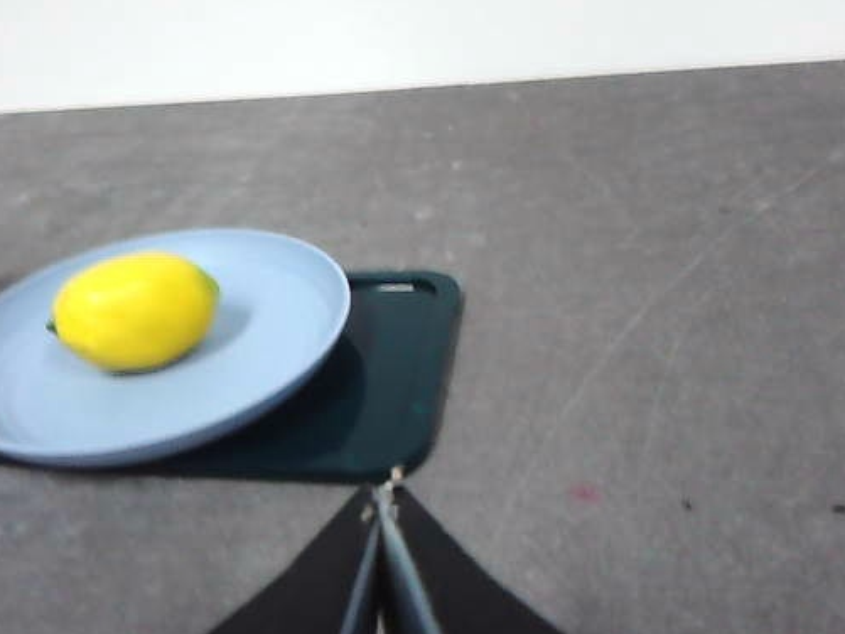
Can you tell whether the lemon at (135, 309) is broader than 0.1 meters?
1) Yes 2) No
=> 2
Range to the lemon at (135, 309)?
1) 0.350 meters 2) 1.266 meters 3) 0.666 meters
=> 1
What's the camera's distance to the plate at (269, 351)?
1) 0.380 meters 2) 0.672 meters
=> 1
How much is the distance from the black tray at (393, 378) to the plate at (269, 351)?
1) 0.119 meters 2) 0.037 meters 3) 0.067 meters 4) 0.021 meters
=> 3
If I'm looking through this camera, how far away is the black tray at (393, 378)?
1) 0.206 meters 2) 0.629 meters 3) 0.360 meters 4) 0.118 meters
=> 3
